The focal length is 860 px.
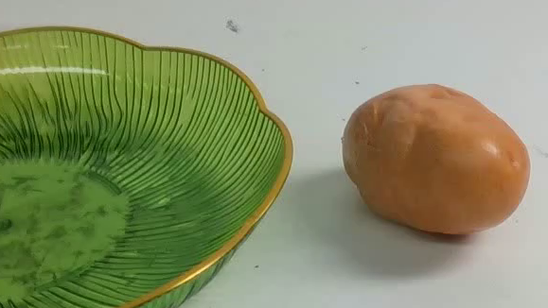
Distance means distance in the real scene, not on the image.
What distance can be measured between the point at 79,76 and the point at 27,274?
0.440 feet

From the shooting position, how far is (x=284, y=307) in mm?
356

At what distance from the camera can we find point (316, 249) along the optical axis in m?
0.389

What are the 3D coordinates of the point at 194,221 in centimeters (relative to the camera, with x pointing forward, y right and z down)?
(39.5, -3.6, 3.1)

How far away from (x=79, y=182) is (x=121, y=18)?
20.3 cm

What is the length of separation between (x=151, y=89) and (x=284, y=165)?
12.2cm

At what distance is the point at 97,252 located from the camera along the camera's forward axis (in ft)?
1.271

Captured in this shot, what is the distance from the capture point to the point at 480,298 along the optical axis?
0.358 meters

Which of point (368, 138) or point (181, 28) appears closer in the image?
point (368, 138)

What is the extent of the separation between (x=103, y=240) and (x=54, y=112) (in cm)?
10.0

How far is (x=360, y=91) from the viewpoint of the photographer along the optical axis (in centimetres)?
51.9

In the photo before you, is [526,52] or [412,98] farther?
[526,52]

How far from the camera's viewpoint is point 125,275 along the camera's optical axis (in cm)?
37.1

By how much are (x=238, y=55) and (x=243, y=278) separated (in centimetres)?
22.0

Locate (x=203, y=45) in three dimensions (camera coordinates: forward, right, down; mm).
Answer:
(568, -44, -69)

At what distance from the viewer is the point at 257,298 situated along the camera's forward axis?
0.362 metres

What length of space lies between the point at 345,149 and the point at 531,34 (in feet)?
0.832

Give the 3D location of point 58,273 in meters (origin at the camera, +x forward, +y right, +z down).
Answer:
(0.376, -0.090, 0.051)

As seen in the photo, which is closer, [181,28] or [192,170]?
[192,170]

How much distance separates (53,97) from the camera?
0.470 m

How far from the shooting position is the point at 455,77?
0.533 meters
